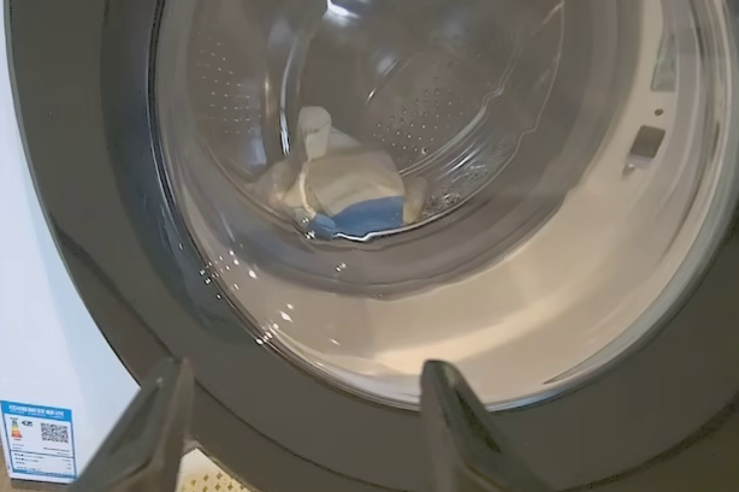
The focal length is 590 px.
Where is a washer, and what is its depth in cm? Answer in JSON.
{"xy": [484, 17], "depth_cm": 37.5}
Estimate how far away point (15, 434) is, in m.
0.585
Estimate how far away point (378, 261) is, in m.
0.489
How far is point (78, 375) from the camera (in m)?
0.534
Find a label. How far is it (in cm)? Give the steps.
Position in the image: (40, 426)
Edge pixels: (6, 442), (72, 436)
Size in the image = √((72 − 6)² + (442 − 436)²) = 66 px
Real size ≈ 6.9 cm
Depth = focal length × real size / size in the image = 590 × 6.9 / 66 = 61.7 cm
